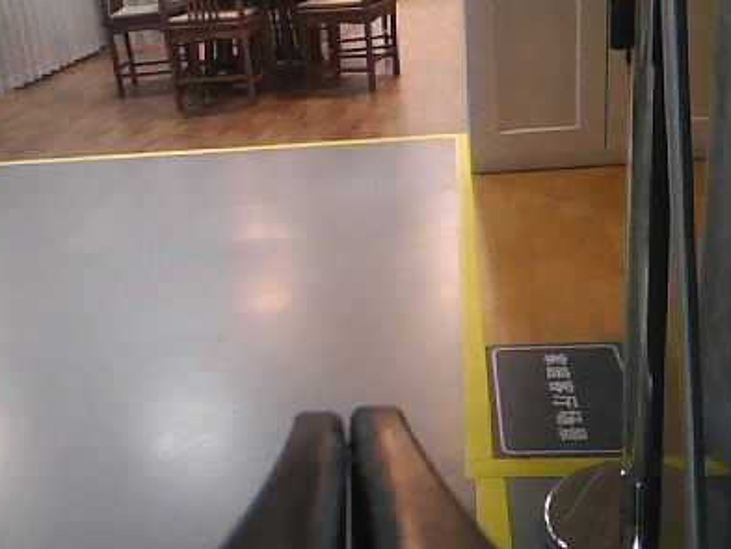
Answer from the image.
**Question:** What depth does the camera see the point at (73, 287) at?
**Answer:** 2589 mm

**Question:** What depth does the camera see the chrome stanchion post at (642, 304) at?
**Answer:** 1296 mm

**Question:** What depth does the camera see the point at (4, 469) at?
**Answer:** 1761 mm

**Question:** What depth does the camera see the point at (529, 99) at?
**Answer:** 3125 mm

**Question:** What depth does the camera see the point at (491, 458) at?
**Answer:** 1626 mm

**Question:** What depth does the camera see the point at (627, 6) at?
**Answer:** 1169 mm

